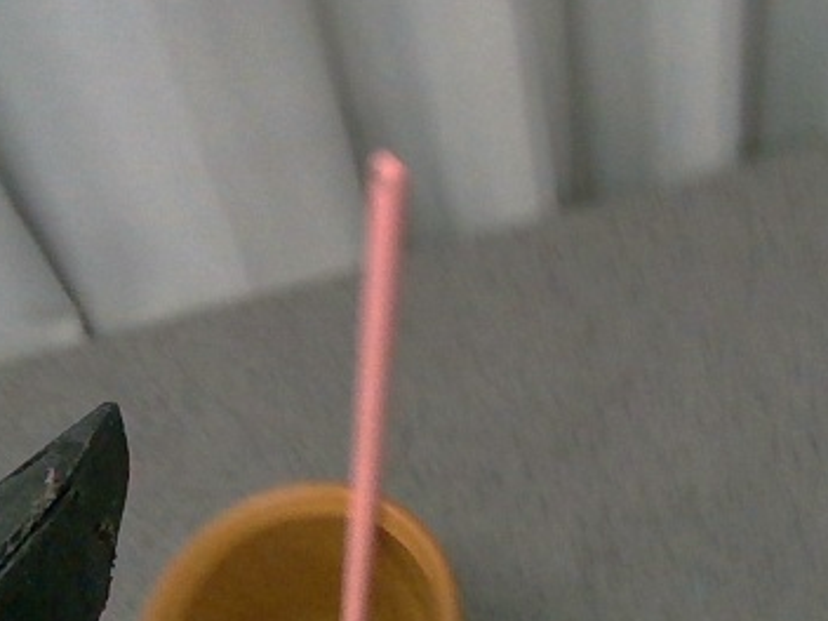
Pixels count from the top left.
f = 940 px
| the pink chopstick from gripper fingertips | 0.161 m |
